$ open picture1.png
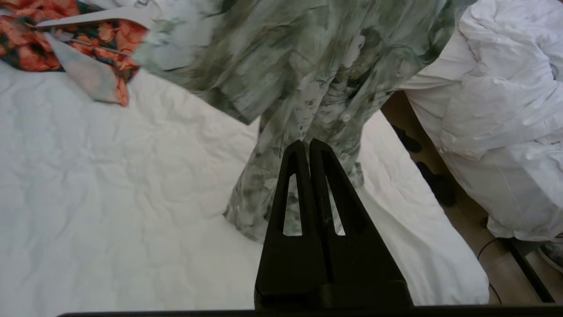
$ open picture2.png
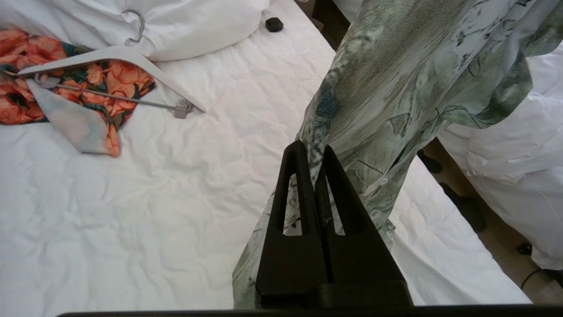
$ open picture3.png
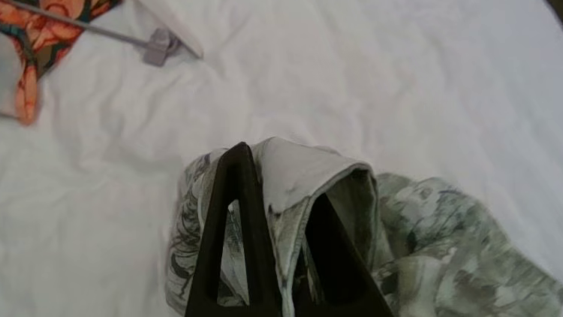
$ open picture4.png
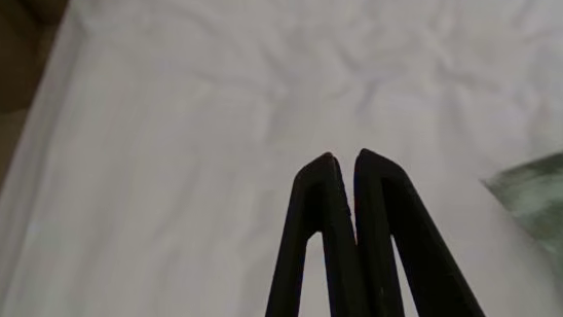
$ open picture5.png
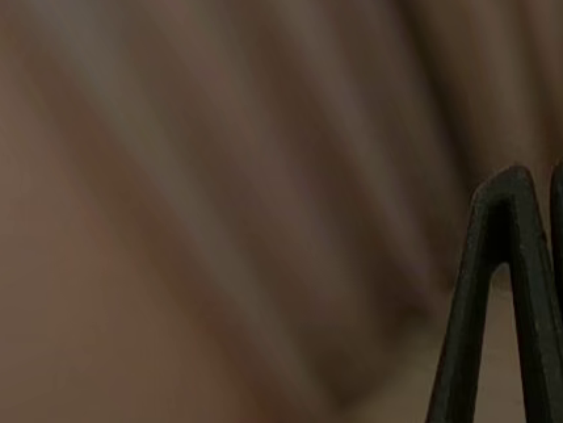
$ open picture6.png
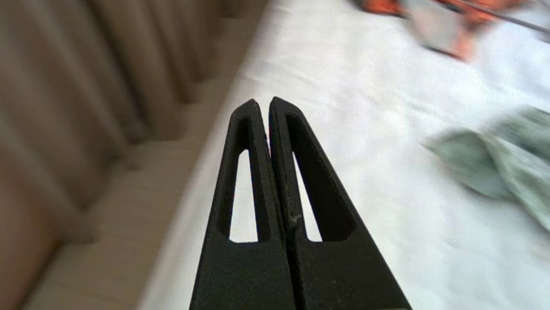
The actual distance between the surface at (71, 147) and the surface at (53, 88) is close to 8 in.
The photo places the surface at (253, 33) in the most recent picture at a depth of 83 in.
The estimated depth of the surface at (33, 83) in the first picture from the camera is 28 in.
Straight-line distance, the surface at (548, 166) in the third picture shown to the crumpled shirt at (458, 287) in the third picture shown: 10 in.
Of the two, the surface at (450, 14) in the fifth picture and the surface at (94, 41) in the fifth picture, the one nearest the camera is the surface at (94, 41) in the fifth picture.
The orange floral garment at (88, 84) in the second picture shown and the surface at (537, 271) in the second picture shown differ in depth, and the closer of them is the orange floral garment at (88, 84) in the second picture shown.
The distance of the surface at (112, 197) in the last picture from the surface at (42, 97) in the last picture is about 19 in.
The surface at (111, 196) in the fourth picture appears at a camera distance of 20 in.
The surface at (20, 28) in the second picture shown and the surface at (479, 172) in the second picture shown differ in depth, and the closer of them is the surface at (20, 28) in the second picture shown.
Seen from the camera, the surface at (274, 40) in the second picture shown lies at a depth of 38 in.
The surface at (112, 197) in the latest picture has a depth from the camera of 60 in.
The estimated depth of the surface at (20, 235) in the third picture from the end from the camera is 21 in.
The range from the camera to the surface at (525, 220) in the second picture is 40 in.
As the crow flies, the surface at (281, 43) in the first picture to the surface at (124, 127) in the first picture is 24 in.
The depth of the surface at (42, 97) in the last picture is 47 in.
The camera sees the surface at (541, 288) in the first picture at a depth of 53 in.
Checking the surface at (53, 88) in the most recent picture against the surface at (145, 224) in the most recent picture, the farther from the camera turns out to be the surface at (145, 224) in the most recent picture.
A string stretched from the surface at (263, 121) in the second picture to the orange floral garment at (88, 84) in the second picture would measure 18 in.
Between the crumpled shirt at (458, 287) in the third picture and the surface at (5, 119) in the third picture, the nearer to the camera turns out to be the crumpled shirt at (458, 287) in the third picture.
